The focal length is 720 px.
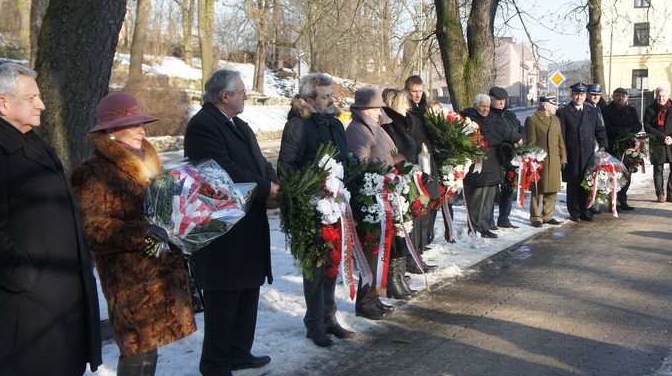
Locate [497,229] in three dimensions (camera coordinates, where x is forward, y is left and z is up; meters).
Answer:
(10.60, -2.39, -0.61)

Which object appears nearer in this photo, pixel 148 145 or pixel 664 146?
pixel 148 145

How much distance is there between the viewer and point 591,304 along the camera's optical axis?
6.78 meters

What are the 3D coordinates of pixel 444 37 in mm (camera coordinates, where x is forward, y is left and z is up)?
(12630, -1910, 2648)

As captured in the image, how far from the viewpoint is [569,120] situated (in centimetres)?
1127

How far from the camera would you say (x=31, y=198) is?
3271mm

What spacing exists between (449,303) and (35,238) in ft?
14.7

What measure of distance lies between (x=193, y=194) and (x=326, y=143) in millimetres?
1995

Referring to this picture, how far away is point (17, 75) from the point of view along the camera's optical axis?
3.33 meters

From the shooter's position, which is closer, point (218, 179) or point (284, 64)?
point (218, 179)

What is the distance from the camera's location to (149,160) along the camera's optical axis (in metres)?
4.05

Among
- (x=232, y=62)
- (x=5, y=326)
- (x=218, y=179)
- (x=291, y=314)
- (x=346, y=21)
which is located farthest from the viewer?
(x=232, y=62)

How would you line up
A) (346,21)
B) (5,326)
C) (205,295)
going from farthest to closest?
(346,21), (205,295), (5,326)

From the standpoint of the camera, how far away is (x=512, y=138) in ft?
33.6

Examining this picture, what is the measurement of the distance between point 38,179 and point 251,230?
1.78m

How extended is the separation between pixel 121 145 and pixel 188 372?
1.93 metres

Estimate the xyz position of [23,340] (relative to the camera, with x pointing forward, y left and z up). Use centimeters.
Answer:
(326, 141, -69)

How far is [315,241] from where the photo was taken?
210 inches

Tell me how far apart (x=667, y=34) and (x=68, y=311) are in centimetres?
6072

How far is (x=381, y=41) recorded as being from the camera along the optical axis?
37.2 metres

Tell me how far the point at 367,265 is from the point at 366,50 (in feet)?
117

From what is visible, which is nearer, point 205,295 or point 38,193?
point 38,193

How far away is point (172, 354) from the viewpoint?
5.43 m
